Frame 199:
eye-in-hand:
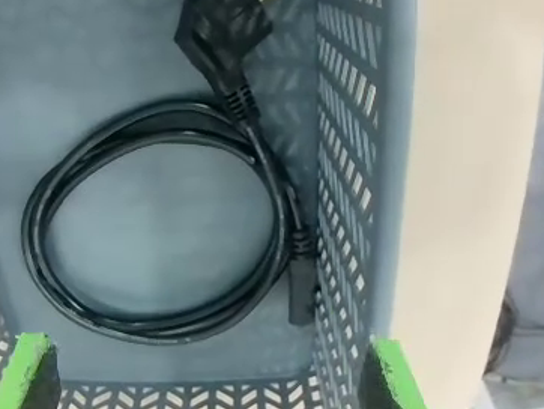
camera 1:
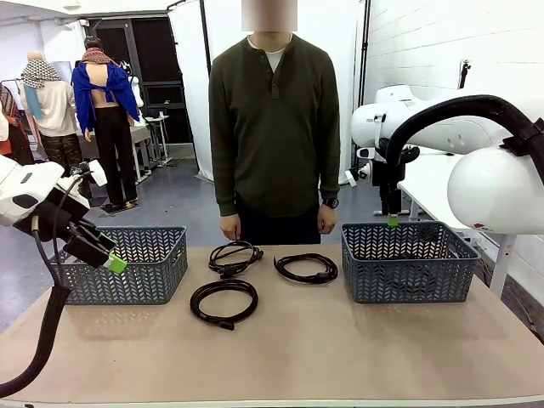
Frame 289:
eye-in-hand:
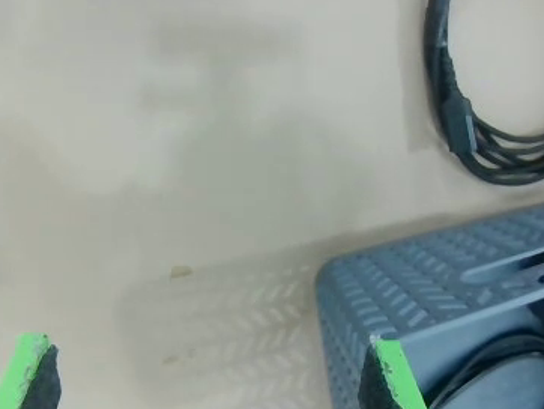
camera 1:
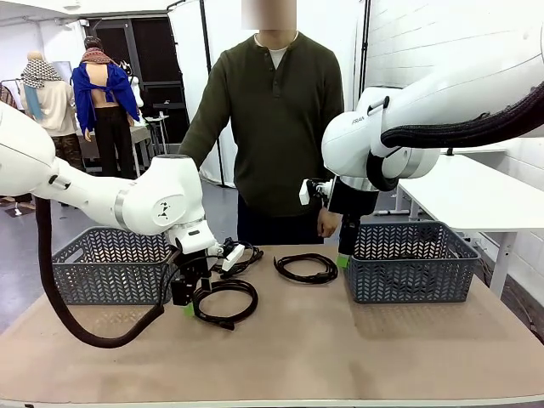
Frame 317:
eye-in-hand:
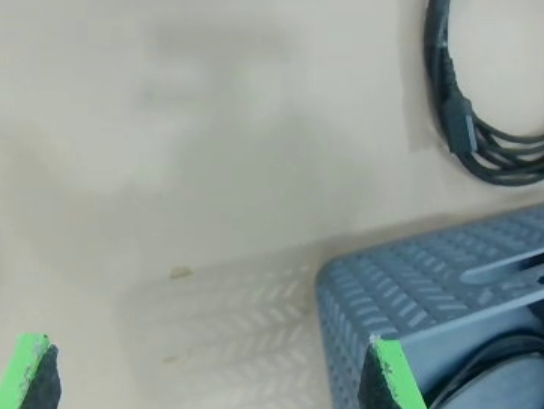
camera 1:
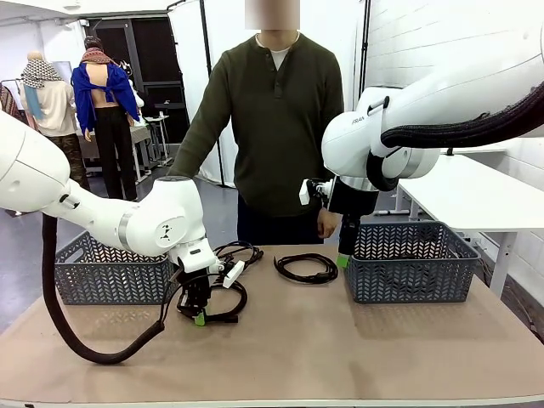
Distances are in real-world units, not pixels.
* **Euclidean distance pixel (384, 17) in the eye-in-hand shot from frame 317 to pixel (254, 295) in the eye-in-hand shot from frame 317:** 183 mm
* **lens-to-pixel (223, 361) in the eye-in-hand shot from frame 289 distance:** 333 mm
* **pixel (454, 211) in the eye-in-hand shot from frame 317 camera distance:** 316 mm
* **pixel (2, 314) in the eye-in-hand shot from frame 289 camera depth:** 285 mm
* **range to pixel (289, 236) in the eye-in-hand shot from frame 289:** 324 mm
